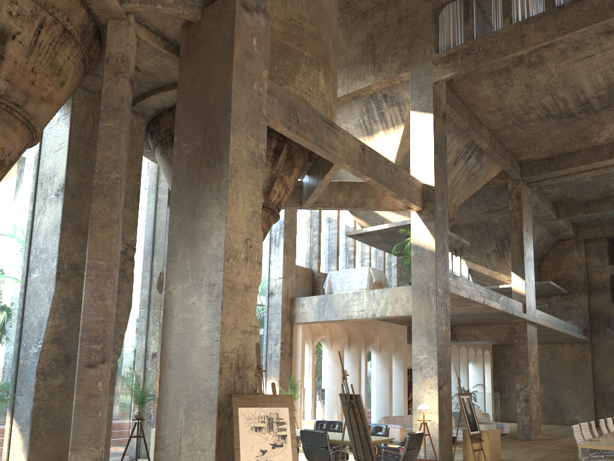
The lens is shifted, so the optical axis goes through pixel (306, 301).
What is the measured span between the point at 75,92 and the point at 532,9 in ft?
31.8

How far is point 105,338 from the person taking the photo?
20.7 feet

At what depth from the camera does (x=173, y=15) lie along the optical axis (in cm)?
683

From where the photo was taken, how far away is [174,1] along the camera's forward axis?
22.1 ft

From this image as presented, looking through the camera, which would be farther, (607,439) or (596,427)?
(596,427)

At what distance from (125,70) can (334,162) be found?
4.07 meters

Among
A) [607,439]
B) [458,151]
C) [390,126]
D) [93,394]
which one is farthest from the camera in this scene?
[458,151]

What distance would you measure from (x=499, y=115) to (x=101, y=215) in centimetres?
1250

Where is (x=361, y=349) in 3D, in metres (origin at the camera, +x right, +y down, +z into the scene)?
(1.75, 1.54, 16.98)

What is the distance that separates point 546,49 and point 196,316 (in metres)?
10.8

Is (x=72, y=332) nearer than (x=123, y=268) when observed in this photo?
Yes

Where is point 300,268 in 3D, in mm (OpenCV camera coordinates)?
(-203, -977, 15515)

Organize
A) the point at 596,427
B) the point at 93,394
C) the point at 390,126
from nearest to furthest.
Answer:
the point at 93,394
the point at 390,126
the point at 596,427

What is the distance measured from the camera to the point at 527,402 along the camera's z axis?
17.2 m

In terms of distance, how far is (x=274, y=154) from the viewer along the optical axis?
946 centimetres

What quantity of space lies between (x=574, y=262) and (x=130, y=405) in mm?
30883

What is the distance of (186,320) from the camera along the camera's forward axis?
6274 mm

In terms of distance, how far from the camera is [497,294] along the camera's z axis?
1570 cm

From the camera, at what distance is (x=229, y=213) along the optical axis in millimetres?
6114

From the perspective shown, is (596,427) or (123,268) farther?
(596,427)

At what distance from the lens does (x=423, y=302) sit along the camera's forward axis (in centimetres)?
1191

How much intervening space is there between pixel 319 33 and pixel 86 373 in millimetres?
7197

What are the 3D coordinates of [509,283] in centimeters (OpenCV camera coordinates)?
(957, -86, 2483)
